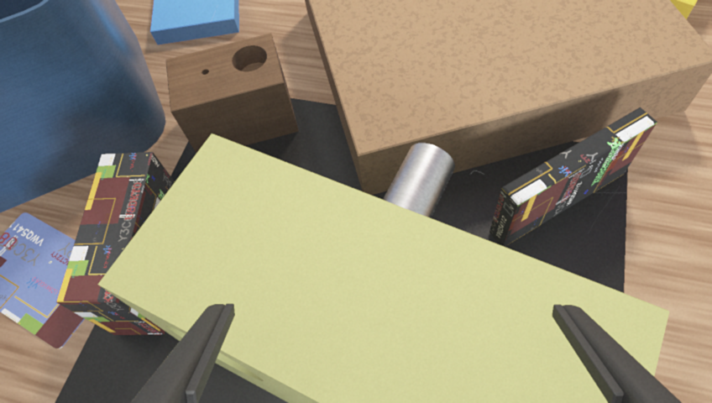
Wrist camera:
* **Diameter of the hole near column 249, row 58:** 2 cm
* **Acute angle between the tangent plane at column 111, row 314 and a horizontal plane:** 90 deg
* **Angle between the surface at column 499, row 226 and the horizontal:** 90 deg
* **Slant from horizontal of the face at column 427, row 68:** 0 deg
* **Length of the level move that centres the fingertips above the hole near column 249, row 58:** 20 cm
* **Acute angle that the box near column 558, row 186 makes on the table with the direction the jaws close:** 30 deg
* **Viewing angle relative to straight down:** 30 deg
